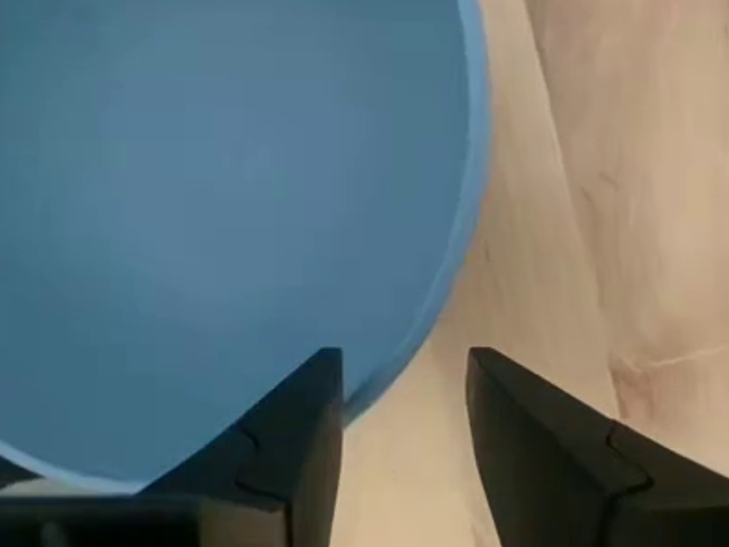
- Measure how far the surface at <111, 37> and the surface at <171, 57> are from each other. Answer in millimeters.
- Estimated: 16mm.
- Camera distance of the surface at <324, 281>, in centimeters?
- Close to 14.1cm.
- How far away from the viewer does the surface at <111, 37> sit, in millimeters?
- Around 149mm.
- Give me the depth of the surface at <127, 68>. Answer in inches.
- About 6.0in.
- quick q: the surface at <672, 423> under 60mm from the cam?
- No.
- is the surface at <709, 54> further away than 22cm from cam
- No.
